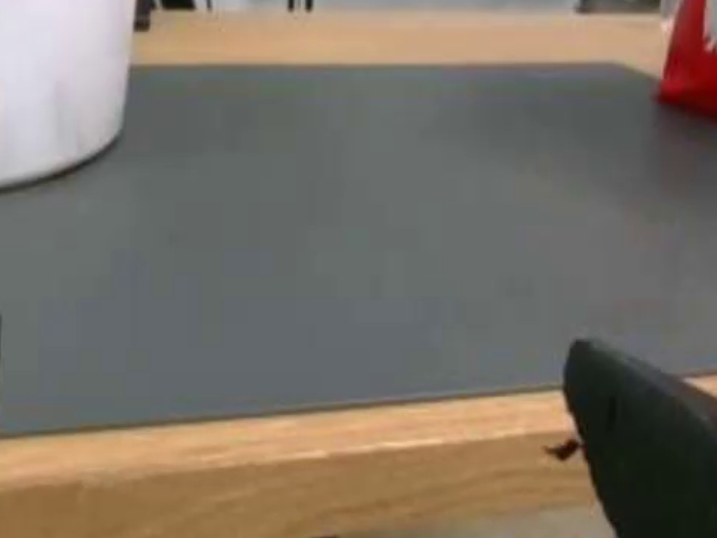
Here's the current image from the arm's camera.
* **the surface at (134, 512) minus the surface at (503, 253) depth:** -5 inches
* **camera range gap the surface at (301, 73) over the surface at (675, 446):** 18 inches
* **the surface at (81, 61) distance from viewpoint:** 13 inches
